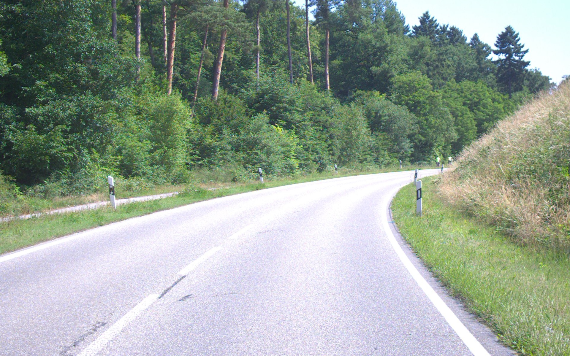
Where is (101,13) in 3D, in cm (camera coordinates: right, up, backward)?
(-786, 690, -4389)

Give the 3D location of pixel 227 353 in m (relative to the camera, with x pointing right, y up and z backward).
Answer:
(-0.43, -1.37, -7.82)

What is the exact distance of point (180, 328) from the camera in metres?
9.05

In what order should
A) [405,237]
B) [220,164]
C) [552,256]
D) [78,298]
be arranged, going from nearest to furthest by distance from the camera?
1. [78,298]
2. [552,256]
3. [405,237]
4. [220,164]

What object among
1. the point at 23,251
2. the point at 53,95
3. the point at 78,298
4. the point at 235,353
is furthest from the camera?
the point at 53,95

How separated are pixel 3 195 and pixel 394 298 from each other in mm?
26748

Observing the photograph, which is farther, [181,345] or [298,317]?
[298,317]

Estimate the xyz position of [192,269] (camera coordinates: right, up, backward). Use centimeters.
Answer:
(-121, -126, -1350)

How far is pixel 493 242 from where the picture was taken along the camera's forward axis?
686 inches

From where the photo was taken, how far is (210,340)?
8406 millimetres

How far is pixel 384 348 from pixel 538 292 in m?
3.03

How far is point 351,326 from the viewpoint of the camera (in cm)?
912

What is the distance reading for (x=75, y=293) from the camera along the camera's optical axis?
36.4 ft

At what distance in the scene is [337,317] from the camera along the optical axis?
381 inches

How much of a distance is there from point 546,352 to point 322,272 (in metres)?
6.05

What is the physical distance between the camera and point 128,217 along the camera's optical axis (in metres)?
23.6

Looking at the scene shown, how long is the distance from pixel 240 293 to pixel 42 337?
333 cm

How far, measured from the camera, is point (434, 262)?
14649mm

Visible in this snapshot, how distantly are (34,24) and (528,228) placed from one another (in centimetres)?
2790

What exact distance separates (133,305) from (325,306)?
1.96 metres

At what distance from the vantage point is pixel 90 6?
134ft

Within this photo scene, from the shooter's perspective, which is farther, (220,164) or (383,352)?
(220,164)
